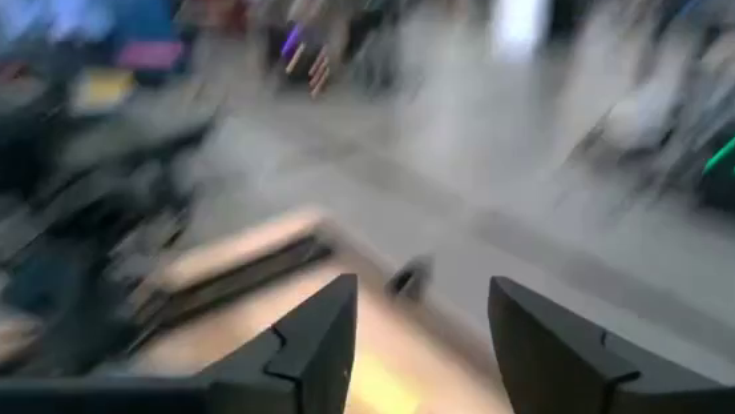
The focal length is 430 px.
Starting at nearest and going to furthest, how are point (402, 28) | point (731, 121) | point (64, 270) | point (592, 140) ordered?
point (64, 270), point (731, 121), point (592, 140), point (402, 28)

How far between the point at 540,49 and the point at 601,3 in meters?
0.86

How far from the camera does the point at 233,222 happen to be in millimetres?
2622

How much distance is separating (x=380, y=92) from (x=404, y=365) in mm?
4805

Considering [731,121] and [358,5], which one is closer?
[731,121]

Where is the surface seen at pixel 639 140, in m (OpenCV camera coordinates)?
(2.046, -0.499, 3.161)

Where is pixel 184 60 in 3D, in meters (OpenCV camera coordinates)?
(-0.312, -0.249, 0.750)

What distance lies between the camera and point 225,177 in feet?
10.50

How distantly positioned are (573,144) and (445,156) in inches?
42.52

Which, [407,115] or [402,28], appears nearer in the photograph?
[407,115]

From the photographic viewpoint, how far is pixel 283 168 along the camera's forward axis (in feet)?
10.83

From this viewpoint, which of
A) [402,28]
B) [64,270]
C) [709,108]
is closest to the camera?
[64,270]

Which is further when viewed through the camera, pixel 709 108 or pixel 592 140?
pixel 592 140

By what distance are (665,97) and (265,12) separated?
15.052ft

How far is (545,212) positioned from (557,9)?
162.95 inches

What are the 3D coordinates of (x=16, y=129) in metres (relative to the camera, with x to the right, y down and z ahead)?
(-0.726, -0.159, 0.918)

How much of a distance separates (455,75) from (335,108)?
181.7 centimetres

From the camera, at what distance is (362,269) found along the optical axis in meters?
0.69

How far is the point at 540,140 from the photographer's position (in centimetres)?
358.9

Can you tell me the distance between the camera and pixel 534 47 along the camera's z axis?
5763 millimetres

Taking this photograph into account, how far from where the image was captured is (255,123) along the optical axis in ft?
14.14

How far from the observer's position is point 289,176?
10.416 feet

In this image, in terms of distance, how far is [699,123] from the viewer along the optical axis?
2.44m
